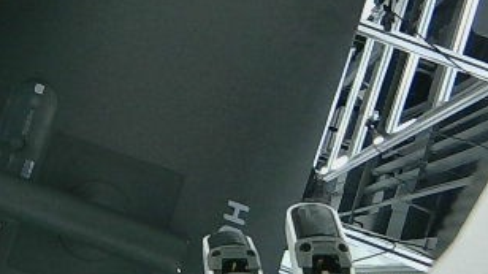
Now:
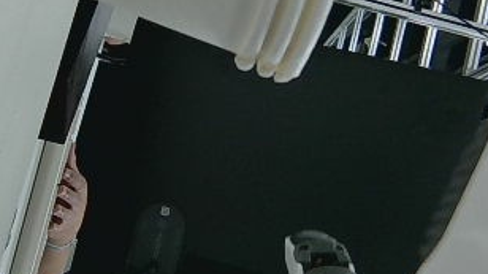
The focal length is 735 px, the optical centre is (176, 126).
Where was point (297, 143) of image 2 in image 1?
[173, 30]
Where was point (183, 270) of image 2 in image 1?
[47, 146]
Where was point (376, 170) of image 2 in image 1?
[248, 61]
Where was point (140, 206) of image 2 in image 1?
[12, 81]
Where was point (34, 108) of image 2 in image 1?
out of view
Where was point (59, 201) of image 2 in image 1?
out of view
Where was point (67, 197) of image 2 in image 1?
out of view
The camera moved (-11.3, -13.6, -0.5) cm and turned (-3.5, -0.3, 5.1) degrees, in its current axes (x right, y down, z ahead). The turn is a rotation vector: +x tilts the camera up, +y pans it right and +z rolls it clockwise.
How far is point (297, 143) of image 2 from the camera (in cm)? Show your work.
In image 1: (173, 30)
Lens distortion: small
With the camera's turn undone = (173, 30) rotated by (3.5, 0.3, -5.1) degrees = (166, -16)
Disparity in y = -16 - 143 = -159 px
Pixels from centre = -16 - 126 = -142 px
Depth = (focal length * move down - pixels from centre * move ahead) / disparity = (735 * (-13.6) - (-142) * (-0.5)) / (-159) = (-9996 - 71) / (-159) = -10067 / (-159) = 63.3 cm
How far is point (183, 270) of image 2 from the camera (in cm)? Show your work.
In image 1: (47, 146)
Lens distortion: small
With the camera's turn undone = (47, 146) rotated by (3.5, 0.3, -5.1) degrees = (51, 112)
Disparity in y = 112 - 270 = -158 px
Pixels from centre = 112 - 126 = -14 px
Depth = (focal length * move down - pixels from centre * move ahead) / disparity = (735 * (-13.6) - (-14) * (-0.5)) / (-158) = (-9996 - 7) / (-158) = -10003 / (-158) = 63.3 cm
